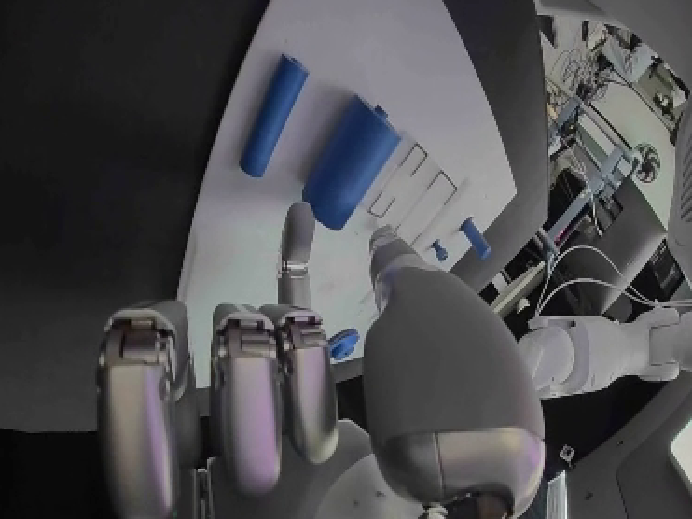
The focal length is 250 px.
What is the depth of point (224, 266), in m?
0.165
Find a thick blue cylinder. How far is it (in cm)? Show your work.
Location: (290, 75)
Edges: (248, 174), (295, 62)
Apparent span = sqrt((295 - 248)^2 + (174 - 62)^2) = 121 px
Physical span ≈ 4.9 cm
Distance from the camera = focal length * physical span / apparent span = 250 * 4.9 / 121 = 10.1 cm
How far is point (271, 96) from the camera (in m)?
0.099
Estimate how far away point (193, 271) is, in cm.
15.1
